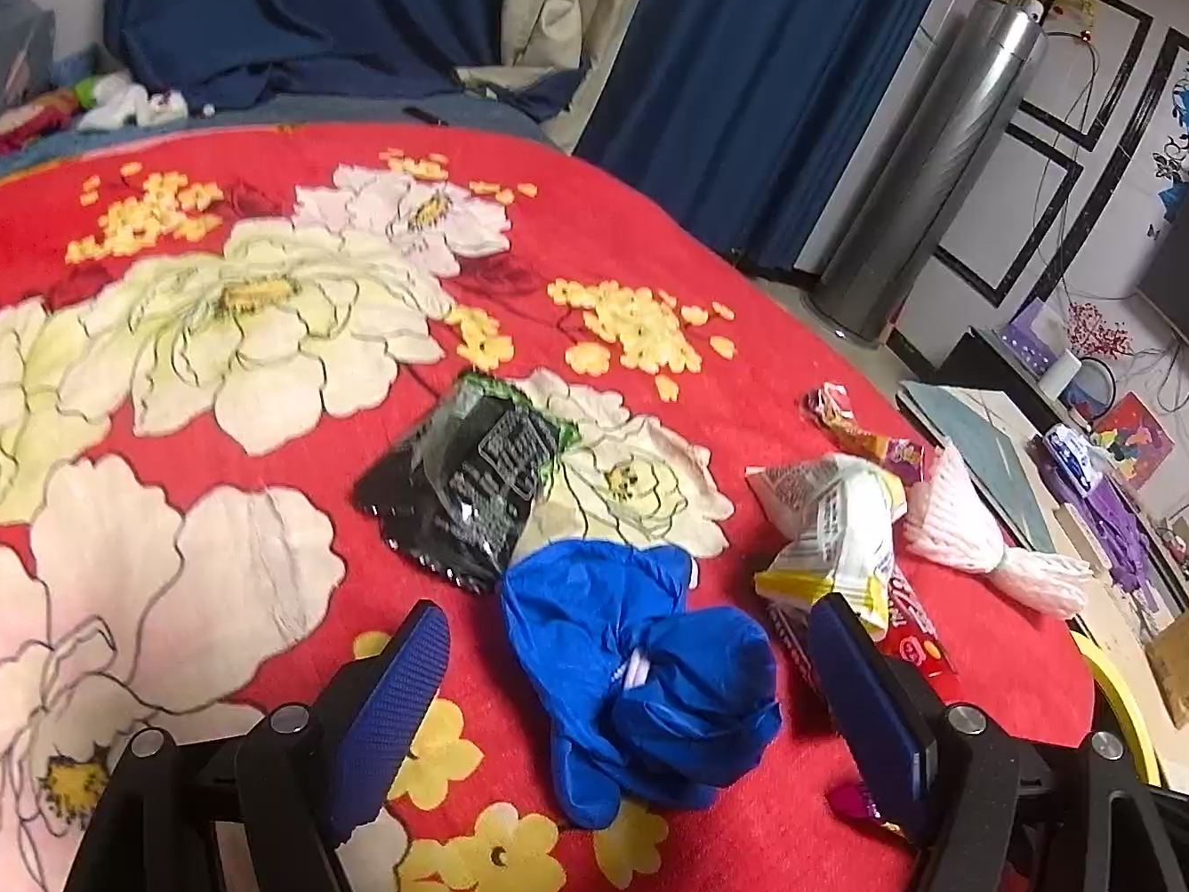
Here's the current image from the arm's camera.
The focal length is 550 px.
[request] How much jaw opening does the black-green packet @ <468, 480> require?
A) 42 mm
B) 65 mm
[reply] A) 42 mm
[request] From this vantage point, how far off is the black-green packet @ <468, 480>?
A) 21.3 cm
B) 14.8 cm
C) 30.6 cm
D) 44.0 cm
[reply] B) 14.8 cm
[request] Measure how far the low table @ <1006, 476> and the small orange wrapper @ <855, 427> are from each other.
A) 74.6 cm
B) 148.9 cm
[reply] A) 74.6 cm
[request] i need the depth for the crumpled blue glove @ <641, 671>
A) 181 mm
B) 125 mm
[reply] B) 125 mm
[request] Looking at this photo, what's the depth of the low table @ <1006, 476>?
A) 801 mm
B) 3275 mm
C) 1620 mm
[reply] A) 801 mm
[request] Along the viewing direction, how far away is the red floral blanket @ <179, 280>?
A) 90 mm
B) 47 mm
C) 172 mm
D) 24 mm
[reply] C) 172 mm
